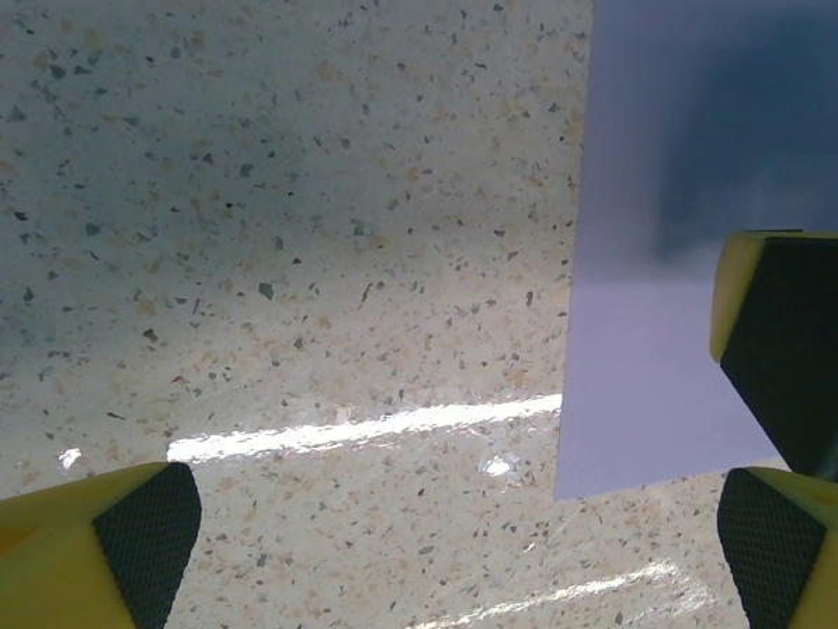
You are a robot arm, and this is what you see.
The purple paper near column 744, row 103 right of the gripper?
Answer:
Yes.
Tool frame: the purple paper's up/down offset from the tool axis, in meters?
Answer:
Up: 0.048 m.
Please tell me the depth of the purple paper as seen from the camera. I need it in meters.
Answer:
0.174 m.
